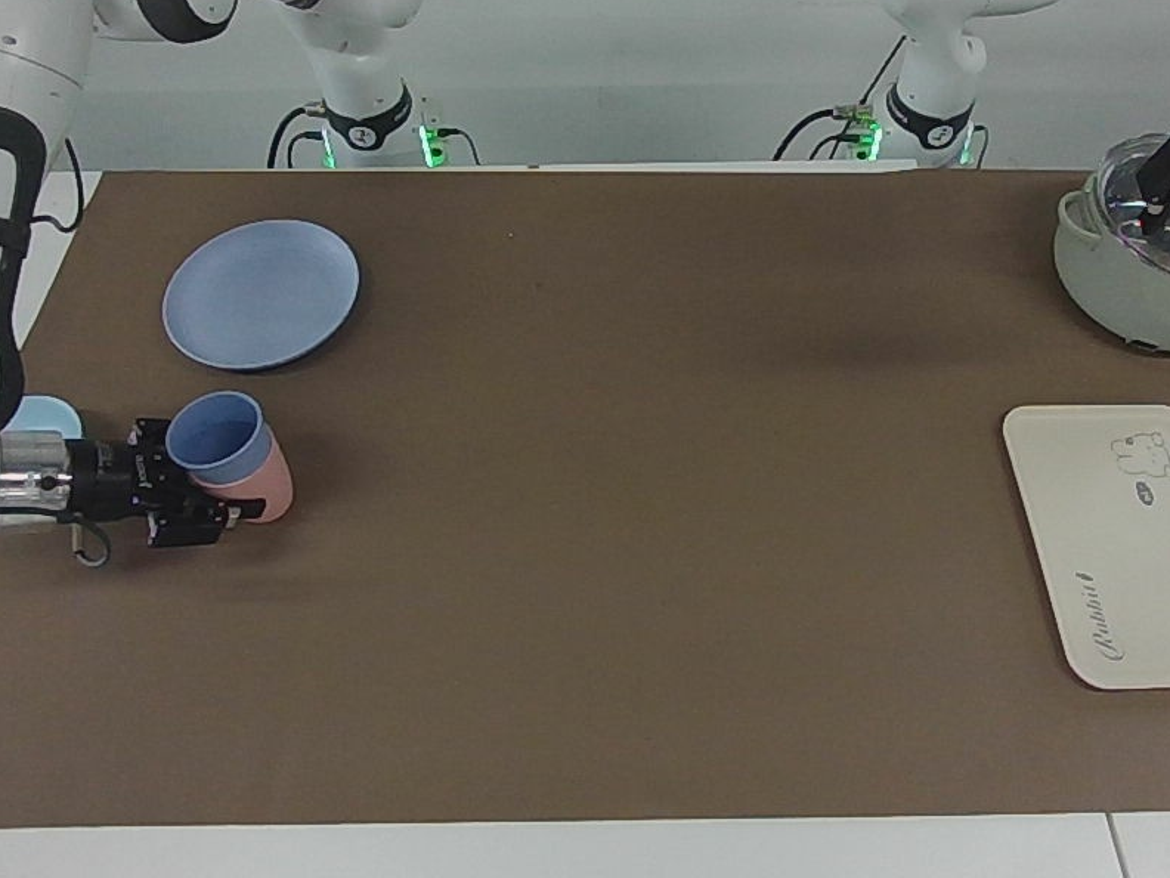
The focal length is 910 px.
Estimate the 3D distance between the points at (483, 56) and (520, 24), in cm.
11.3
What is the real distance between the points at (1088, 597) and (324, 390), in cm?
84.1
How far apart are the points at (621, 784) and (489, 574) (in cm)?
23.6
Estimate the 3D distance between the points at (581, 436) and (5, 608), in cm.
58.5
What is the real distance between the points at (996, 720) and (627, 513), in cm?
40.2
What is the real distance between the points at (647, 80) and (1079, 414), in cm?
118.3
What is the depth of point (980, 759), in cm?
81.7
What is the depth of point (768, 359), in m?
1.073
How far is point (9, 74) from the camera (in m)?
0.705
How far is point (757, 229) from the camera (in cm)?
119.2
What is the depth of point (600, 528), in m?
0.942
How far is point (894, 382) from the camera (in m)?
1.055
